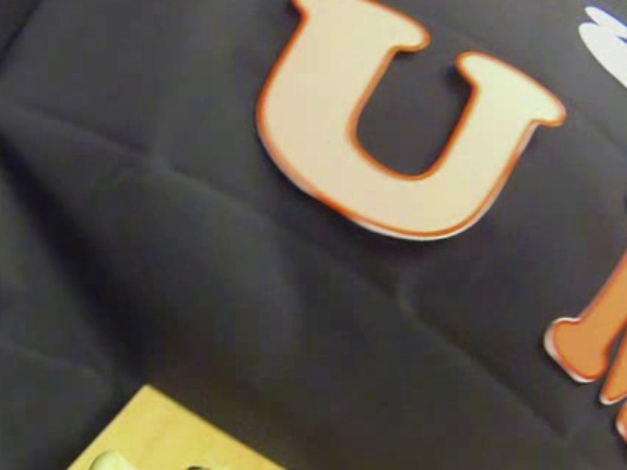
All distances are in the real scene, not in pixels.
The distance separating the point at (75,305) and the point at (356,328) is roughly 15.6 in.
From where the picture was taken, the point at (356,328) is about 23.6 in away.
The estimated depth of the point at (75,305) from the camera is 23.6 in.
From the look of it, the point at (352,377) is 24.1 in from the camera.
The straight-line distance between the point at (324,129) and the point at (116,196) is 11.1 in.
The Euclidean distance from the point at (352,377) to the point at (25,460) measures 22.4 in.
